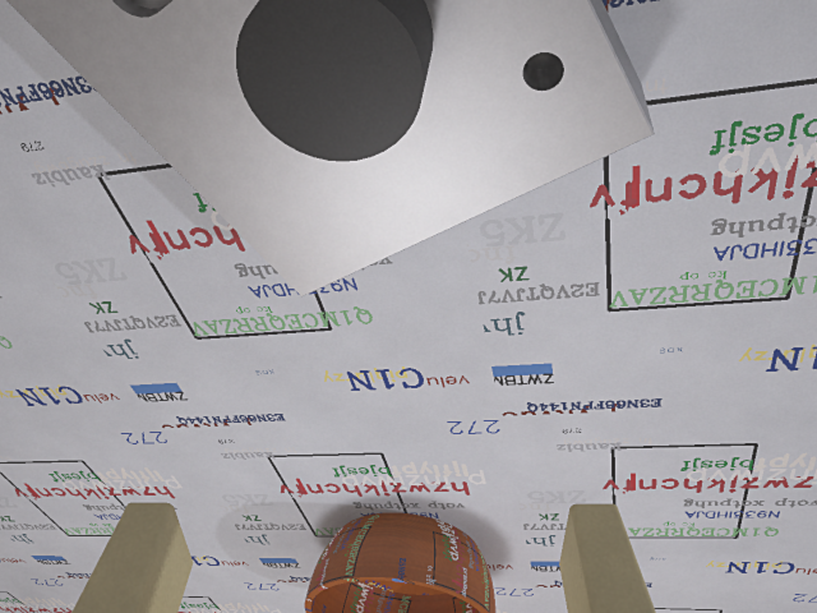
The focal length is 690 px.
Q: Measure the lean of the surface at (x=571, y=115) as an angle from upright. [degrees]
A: ~90 deg.
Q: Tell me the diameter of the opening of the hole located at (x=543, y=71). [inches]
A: ~0.4 inches.
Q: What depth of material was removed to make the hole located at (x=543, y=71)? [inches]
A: ~0.5 inches.
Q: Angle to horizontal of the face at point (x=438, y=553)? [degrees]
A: ~81 deg.
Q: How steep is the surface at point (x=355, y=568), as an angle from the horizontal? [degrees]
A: ~89 deg.
